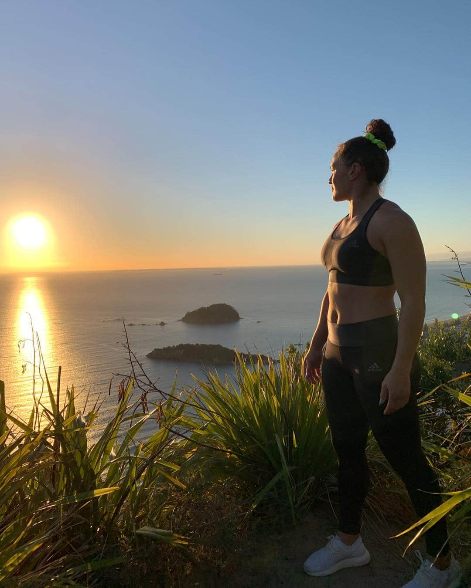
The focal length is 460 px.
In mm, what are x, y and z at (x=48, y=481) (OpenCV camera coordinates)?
(-781, 785, 1906)

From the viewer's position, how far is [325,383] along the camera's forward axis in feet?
6.71

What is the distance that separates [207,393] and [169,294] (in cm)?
7259

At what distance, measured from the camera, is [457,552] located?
2002 millimetres

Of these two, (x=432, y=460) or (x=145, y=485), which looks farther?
(x=432, y=460)

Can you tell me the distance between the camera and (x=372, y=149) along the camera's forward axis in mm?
1848

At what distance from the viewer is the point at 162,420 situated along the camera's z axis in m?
2.32

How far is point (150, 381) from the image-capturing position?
213 cm

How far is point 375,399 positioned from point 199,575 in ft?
3.41

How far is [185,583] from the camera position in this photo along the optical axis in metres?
1.85

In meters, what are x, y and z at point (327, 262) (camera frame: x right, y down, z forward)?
(0.40, -0.14, 2.00)

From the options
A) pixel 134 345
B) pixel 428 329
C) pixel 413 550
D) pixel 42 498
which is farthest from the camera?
pixel 134 345

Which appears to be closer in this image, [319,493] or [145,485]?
[145,485]

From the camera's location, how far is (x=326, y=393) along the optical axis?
2039mm

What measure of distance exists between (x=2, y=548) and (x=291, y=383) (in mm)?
1683

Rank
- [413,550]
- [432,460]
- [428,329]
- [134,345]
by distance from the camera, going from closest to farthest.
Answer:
[413,550] → [432,460] → [428,329] → [134,345]

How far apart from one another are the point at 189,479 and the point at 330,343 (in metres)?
0.90

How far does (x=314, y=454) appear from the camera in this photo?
2459mm

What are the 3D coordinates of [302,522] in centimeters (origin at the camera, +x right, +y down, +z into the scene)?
(34, 116, 230)

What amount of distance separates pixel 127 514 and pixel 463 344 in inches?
133

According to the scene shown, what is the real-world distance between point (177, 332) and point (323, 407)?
2674cm

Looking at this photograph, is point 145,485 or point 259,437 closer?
point 145,485

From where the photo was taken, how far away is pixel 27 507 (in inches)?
67.0
